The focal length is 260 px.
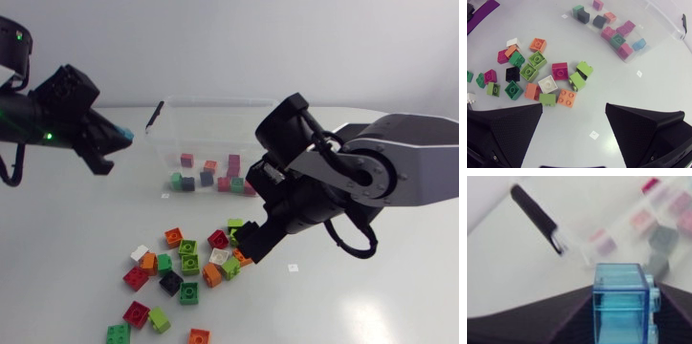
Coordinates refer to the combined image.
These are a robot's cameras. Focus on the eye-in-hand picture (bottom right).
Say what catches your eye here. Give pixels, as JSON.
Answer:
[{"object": "blue brick", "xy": [622, 312]}]

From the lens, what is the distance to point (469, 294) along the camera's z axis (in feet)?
1.665

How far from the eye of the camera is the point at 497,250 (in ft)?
1.856

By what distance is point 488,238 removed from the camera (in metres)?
0.601

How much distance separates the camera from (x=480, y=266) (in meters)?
0.565

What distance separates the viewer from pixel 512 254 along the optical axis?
538mm

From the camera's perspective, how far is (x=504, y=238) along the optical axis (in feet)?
1.881

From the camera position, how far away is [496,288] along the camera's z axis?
0.509 metres

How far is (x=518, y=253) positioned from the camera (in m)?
0.531
